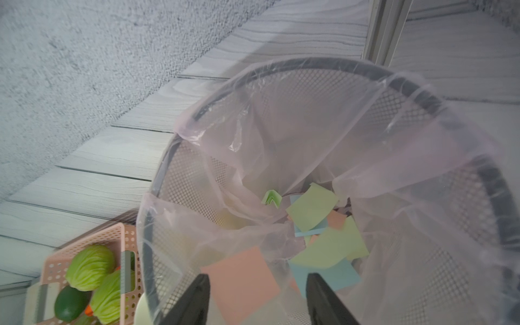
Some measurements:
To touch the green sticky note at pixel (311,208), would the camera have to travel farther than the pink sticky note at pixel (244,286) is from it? Yes
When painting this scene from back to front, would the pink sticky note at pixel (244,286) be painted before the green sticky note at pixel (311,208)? No
